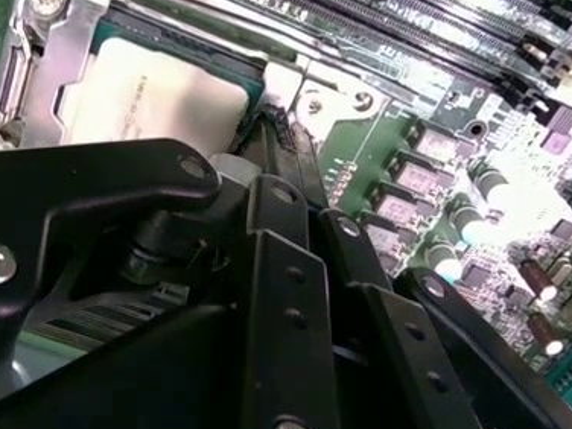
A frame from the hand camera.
Given pixel (149,0) and pixel (473,152), return the one farther from the camera.
Pixel (473,152).
Given pixel (198,266) and the cpu near (151,93), return the one farther from the camera.
The cpu near (151,93).
Given pixel (9,216) and pixel (466,212), return the one farther from the camera.
Pixel (466,212).
Given pixel (63,355) and pixel (291,114), return the one farther from the camera.
Pixel (63,355).
Please give distance of pixel (63,355) from the cpu near (151,93).
10.0 cm.
